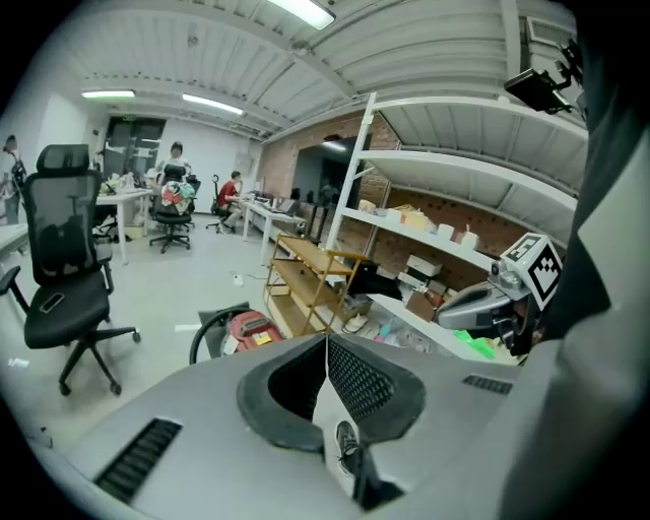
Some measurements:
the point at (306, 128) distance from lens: 100.6 in
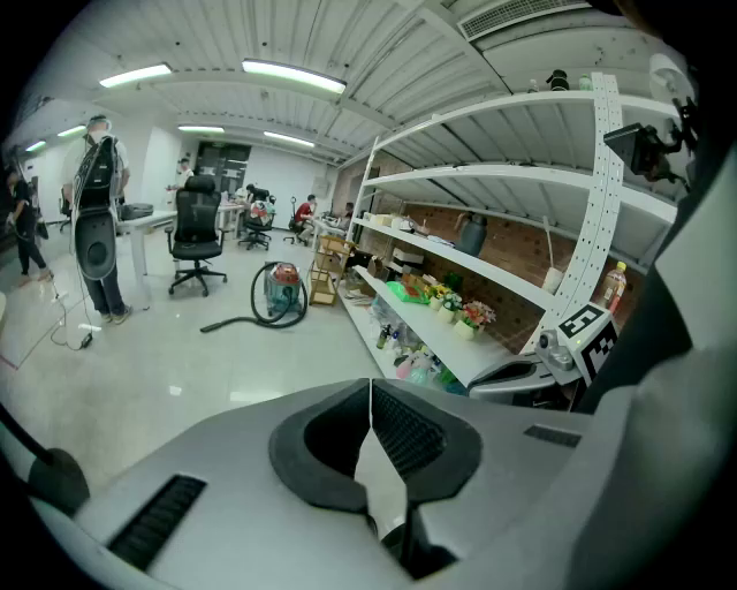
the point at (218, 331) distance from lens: 45.1 in
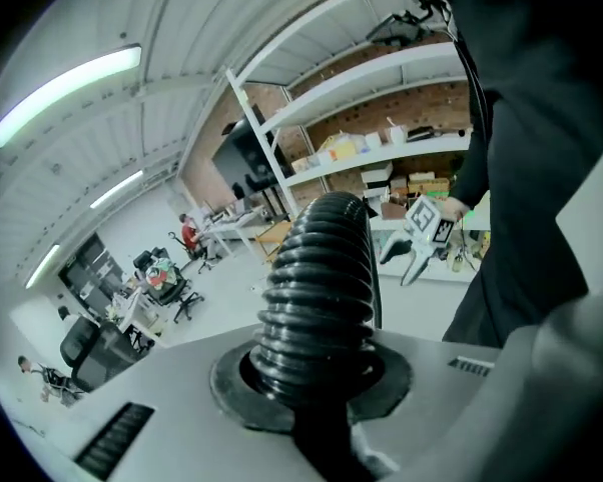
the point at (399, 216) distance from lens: 32.6 in
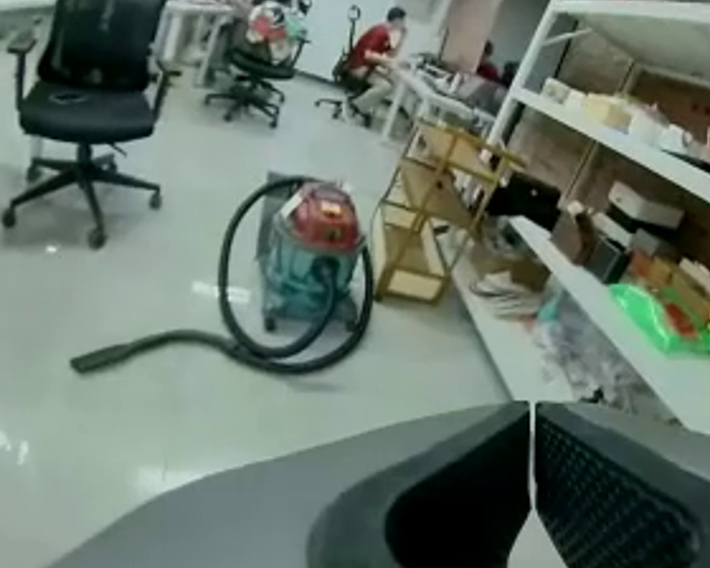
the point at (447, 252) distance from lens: 75.0 in
